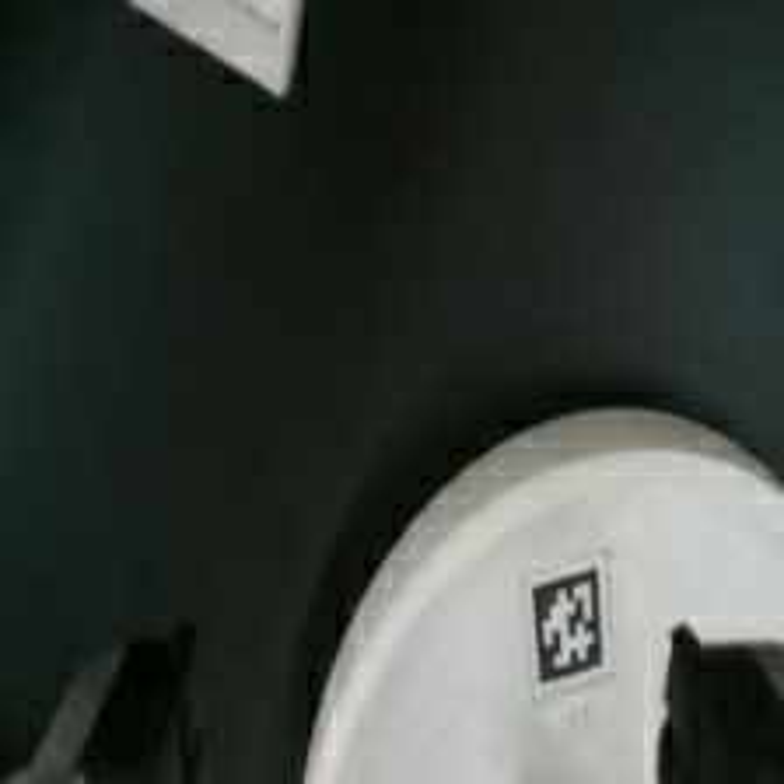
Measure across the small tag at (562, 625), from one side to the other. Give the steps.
Actual span: about 2.6 cm
Edge pixels: (529, 628), (609, 622)
Span in pixels = sqrt((609 - 529)^2 + (628 - 622)^2) = 80 px
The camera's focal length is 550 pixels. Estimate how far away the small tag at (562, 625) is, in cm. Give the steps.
Depth = focal length * actual span / span in pixels = 550 * 2.6 / 80 = 17.9 cm
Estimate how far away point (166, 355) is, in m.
0.16
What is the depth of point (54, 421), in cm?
16.3
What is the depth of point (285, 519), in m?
0.17
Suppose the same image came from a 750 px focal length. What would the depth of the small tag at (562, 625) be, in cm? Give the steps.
Depth = focal length * actual span / span in pixels = 750 * 2.6 / 80 = 24.4 cm
